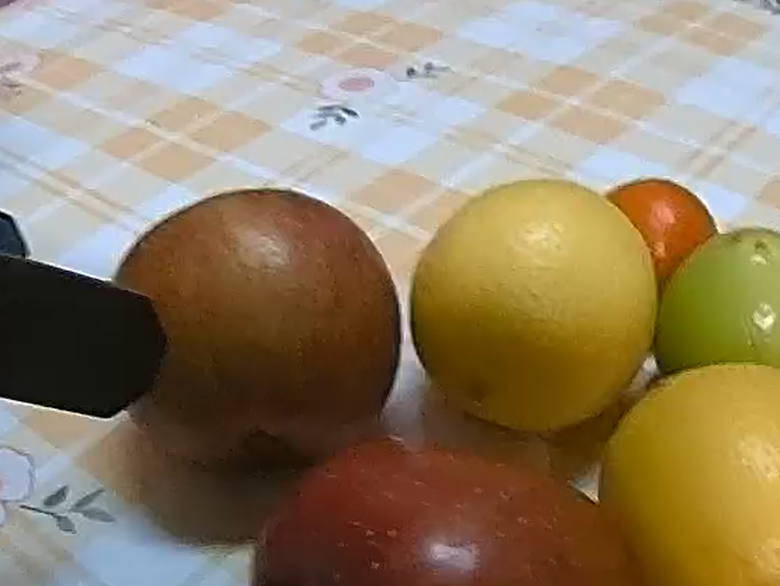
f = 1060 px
Rotate the picture so its left edge becomes the top. Is the yellow fruit at pixel (532, 297) now below or above the green fruit at pixel (752, 297)?
above
For an arm entering from the left edge of the camera's view, which of the green fruit at pixel (752, 297) or the yellow fruit at pixel (532, 297) is first in line?
the yellow fruit
